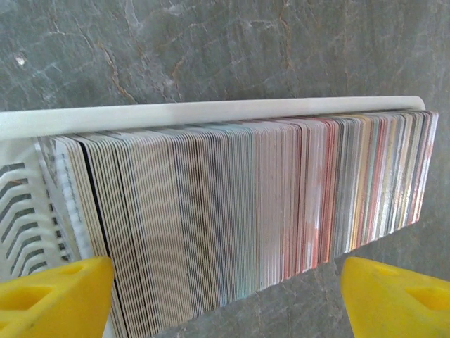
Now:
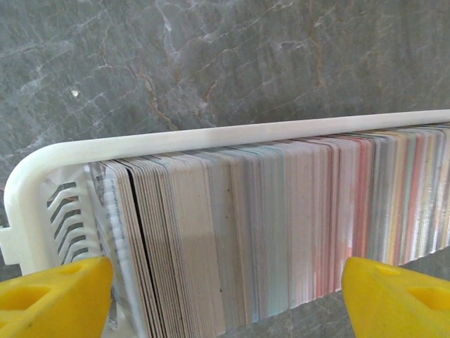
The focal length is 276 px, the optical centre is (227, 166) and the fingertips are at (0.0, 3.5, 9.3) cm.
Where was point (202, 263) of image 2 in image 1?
[166, 247]
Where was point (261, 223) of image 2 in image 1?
[229, 204]
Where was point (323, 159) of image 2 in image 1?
[292, 139]
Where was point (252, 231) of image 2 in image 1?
[219, 212]
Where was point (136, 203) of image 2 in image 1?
[92, 182]
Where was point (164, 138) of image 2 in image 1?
[123, 112]
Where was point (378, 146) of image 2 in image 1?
[345, 128]
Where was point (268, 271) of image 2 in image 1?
[236, 254]
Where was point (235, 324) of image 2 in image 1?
[202, 309]
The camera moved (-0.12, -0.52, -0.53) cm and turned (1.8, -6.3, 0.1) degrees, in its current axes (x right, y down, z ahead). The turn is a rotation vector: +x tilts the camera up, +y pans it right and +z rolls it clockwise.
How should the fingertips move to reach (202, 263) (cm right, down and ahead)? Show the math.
Match in image 1: (166, 247)
Lens distortion: small
Without the rotation = (166, 247) rotated by (-1.8, 6.3, -0.1) degrees = (197, 255)
Shift in y = 255 − 263 = -8 px, too small to triangulate
Depth by eye ≈ 11.2 cm
Right of the camera = (x − centre x) × depth ÷ focal length = (202 − 227) × 11.2 ÷ 276 = -1.0 cm
Down from the camera = (y − centre y) × depth ÷ focal length = (263 − 166) × 11.2 ÷ 276 = 3.9 cm
From the fingertips = (right, down, depth) − fingertips = (-1.0, 3.9, 11.2) − (0.0, 3.5, 9.3) = (-1.0, 0.4, 1.9) cm
Would the fingertips close on that exact spot? maybe
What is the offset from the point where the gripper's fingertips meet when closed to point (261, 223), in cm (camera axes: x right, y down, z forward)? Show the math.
Match in image 1: (229, 204)
Lens distortion: small
Without the rotation = (229, 204) rotated by (-1.8, 6.3, -0.1) degrees = (260, 213)
Shift in y = 213 − 223 = -10 px
Pixels from centre = 213 − 166 = 47 px
Depth = (focal length × move down − pixels from centre × move ahead) ÷ shift = (276 × (-0.52) − 47 × (-0.53)) ÷ (-10) = (-143.52 − (-24.91)) ÷ (-10) = -118.61 ÷ (-10) = 11.9 cm
Right of the camera = (x − centre x) × depth ÷ focal length = (261 − 227) × 11.9 ÷ 276 = 1.5 cm
Down from the camera = (y − centre y) × depth ÷ focal length = (223 − 166) × 11.9 ÷ 276 = 2.5 cm
From the fingertips = (right, down, depth) − fingertips = (1.5, 2.5, 11.9) − (0.0, 3.5, 9.3) = (1.5, -1.0, 2.6) cm
Would the fingertips close on that exact spot? no
